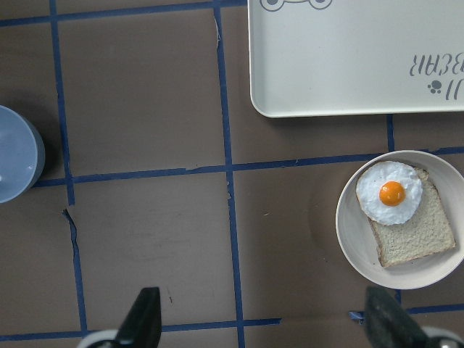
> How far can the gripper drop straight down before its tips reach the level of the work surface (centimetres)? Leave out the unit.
34.0
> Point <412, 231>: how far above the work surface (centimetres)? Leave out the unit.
1.9
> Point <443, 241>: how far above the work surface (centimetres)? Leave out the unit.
2.2
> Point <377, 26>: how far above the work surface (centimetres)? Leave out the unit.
0.0
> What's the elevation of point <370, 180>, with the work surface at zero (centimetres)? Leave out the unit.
2.6
